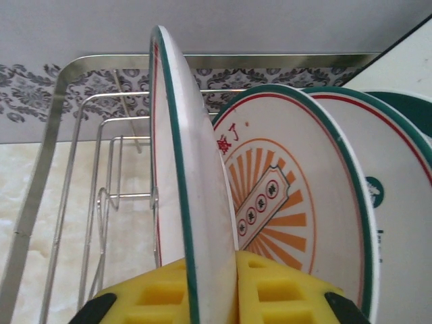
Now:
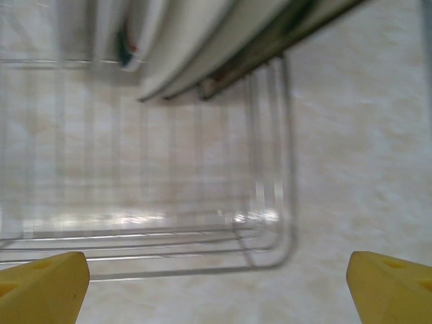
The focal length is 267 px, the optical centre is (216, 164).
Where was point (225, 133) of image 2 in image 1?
out of view
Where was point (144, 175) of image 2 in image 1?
out of view
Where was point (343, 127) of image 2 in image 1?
out of view
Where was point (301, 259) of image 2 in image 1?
out of view
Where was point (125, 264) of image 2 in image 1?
out of view
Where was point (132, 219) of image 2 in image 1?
out of view
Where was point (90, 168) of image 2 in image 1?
out of view
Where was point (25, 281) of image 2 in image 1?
on the gripper
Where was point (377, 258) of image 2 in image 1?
on the gripper
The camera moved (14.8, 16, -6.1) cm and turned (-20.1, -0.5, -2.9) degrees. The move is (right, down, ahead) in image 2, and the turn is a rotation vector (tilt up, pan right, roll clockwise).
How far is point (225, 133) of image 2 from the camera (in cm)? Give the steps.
In image 1: out of view, so can't triangulate
Depth by eye ≈ 32.3 cm
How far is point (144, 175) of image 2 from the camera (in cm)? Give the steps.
In image 1: out of view, so can't triangulate
Depth by eye ≈ 31.1 cm
